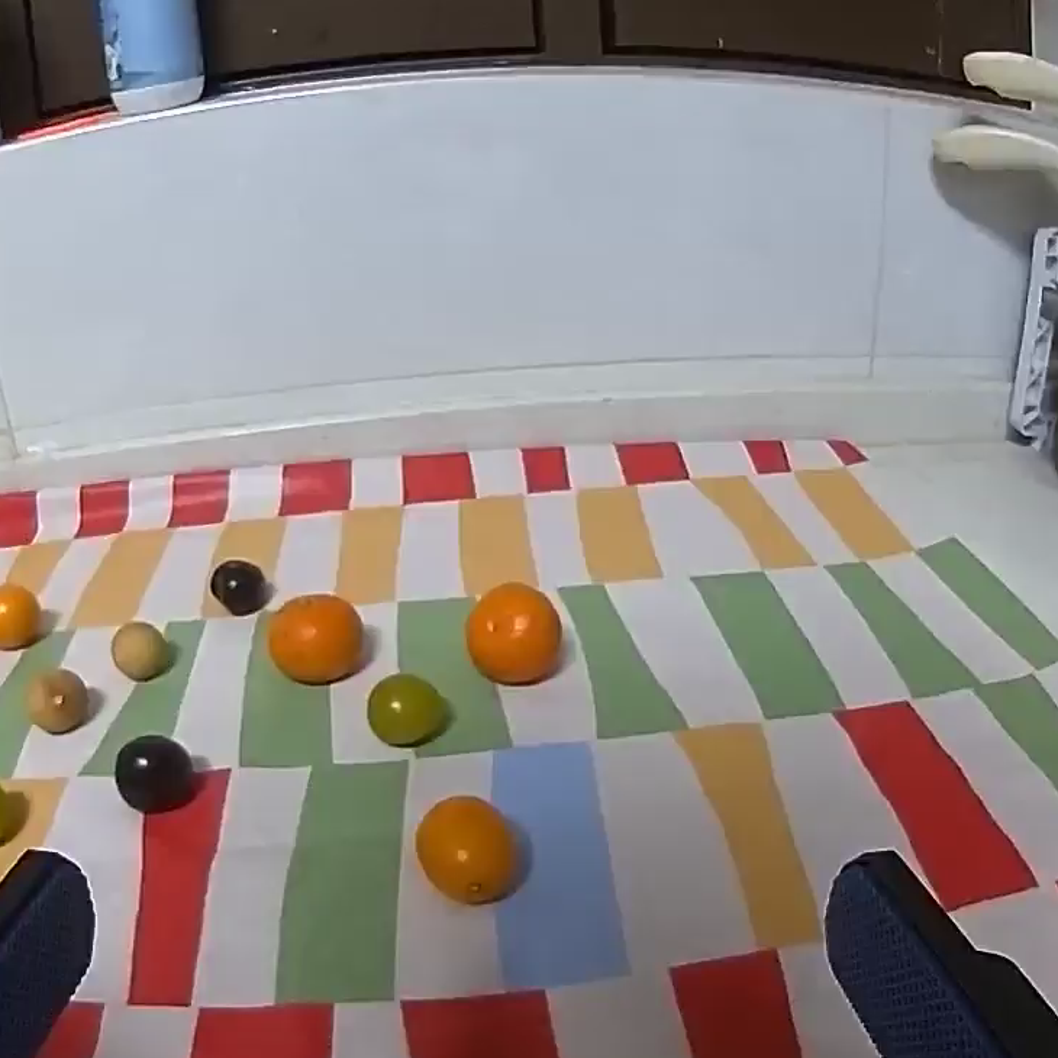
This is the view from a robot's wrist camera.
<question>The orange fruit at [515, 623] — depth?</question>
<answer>I'd say 0.361 m.</answer>
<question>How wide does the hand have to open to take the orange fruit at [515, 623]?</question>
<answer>My estimate is 0.039 m.</answer>
